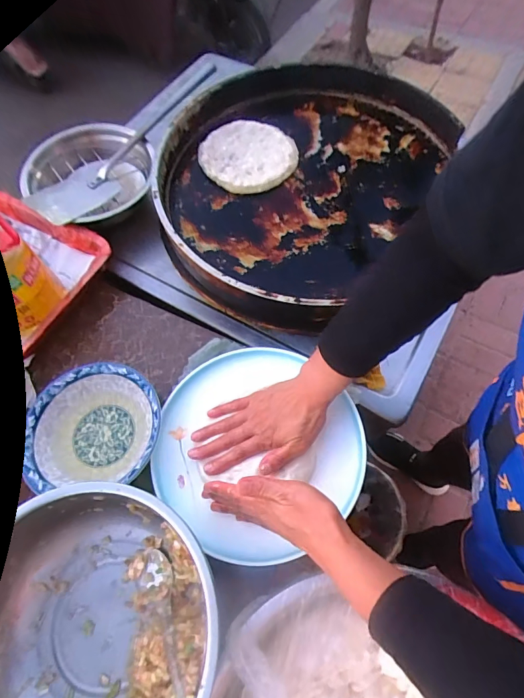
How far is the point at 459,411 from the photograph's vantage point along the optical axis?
1.282m

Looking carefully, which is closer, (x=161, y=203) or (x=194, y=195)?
(x=161, y=203)

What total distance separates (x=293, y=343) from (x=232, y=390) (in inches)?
5.73

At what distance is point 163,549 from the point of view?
458 mm

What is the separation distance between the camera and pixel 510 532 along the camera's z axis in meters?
0.389

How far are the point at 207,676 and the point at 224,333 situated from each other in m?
0.412

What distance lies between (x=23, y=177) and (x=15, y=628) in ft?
2.139

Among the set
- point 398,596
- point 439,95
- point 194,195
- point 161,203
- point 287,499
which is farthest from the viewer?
point 439,95

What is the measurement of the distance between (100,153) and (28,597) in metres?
0.736

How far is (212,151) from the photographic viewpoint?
73.0 cm

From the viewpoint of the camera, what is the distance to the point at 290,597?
15.45 inches

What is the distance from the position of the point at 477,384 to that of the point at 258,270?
101.5 cm

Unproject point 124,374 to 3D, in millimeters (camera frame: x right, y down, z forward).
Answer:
(-183, 34, 524)

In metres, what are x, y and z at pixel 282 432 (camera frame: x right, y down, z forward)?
(0.024, 0.097, 0.461)

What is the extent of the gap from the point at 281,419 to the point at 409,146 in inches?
24.15

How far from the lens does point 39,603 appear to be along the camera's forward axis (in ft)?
1.467

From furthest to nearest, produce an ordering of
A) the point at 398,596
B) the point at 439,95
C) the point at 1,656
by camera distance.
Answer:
the point at 439,95, the point at 1,656, the point at 398,596

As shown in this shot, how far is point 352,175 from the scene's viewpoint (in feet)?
2.395

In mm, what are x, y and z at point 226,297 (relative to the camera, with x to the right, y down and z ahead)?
(-54, -79, 606)

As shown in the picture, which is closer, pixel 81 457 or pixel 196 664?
pixel 196 664

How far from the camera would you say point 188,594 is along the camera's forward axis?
436 mm

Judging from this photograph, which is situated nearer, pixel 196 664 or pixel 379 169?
pixel 196 664

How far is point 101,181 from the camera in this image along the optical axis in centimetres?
70.4
